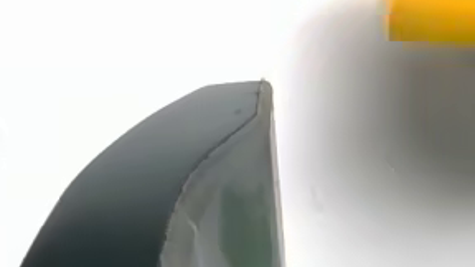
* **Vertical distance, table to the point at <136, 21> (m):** 0.00
